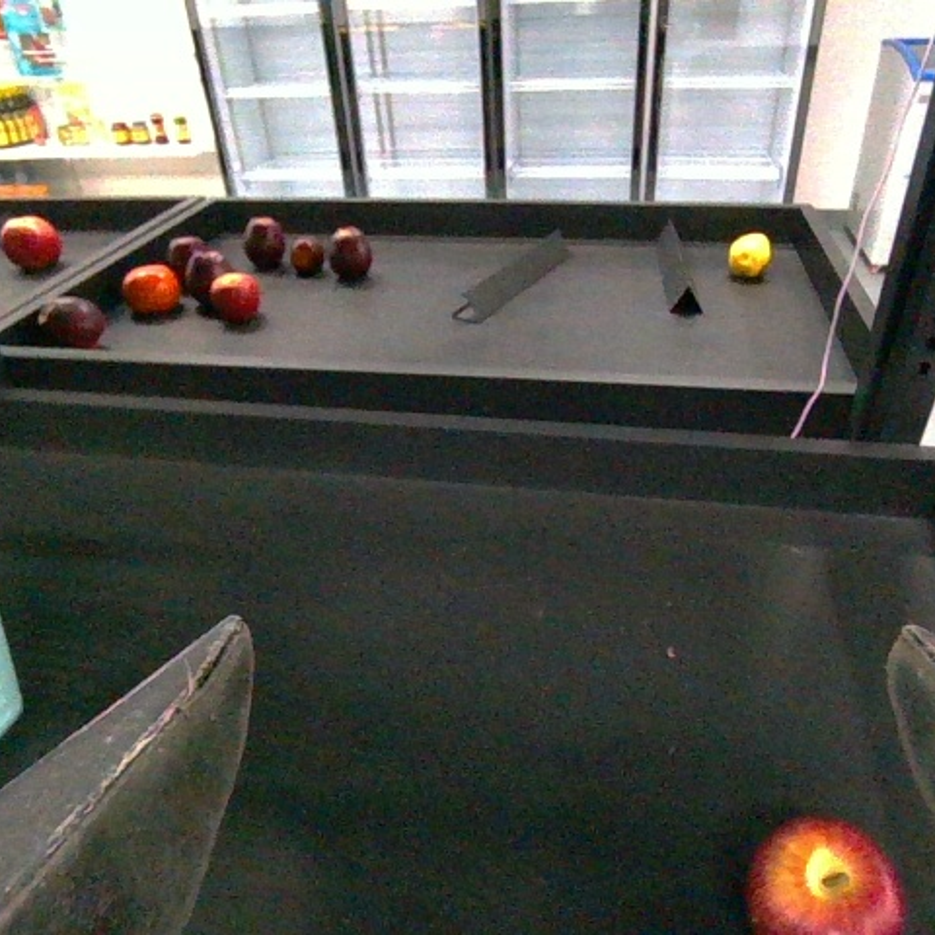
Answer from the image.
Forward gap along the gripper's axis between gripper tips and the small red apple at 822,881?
Approx. 172 mm.
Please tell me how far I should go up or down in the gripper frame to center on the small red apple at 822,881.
323 mm down.
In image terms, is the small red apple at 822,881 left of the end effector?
No
